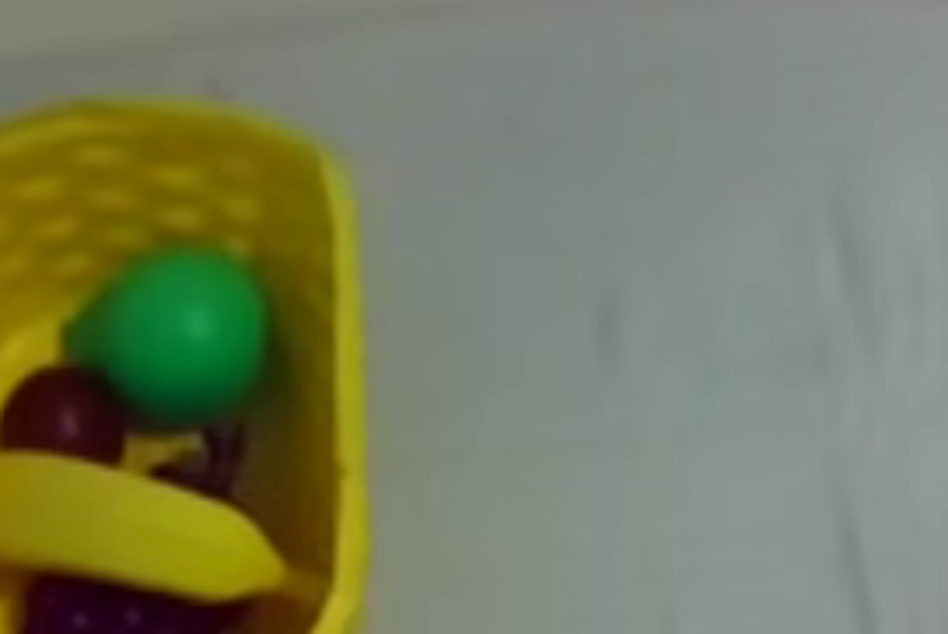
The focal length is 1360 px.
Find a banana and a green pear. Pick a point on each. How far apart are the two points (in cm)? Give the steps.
Banana: pixel (117, 527), depth ≈ 44.8 cm
Green pear: pixel (169, 334), depth ≈ 48.9 cm
Gap across the image ≈ 6.8 cm
Depth gap = 48.9 - 44.8 = 4.1 cm
Straight-line distance = √(gap across the image² + depth gap²) = √(6.8² + 4.1²) = 7.9 cm
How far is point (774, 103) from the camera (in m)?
0.594
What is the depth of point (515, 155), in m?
0.593
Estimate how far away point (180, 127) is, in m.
0.489
